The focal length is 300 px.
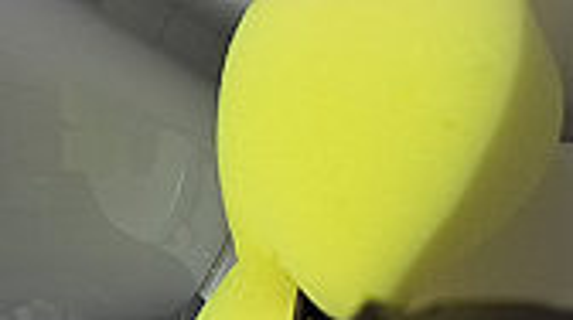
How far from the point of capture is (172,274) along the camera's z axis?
379mm

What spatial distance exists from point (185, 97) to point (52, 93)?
4.96 inches

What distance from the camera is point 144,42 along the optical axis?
0.334 metres

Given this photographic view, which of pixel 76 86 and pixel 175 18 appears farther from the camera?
pixel 175 18

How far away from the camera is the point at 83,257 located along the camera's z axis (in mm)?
317

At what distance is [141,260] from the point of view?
0.350 meters

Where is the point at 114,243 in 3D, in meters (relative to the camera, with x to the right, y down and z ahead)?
(-0.181, 0.089, 0.326)

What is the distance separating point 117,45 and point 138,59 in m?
0.022

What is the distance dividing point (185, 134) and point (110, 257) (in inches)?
6.31

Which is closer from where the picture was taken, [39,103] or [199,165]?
[39,103]

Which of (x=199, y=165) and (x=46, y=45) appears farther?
(x=199, y=165)

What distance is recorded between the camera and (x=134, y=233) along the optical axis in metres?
0.334

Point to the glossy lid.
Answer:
(104, 171)

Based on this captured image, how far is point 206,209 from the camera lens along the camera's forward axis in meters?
0.377

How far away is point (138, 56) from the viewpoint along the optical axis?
12.49 inches

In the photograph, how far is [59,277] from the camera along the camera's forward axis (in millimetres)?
315

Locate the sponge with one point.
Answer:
(376,144)

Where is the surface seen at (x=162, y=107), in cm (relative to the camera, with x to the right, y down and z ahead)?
(-12.7, -6.1, 32.5)

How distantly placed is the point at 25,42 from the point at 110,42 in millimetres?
70
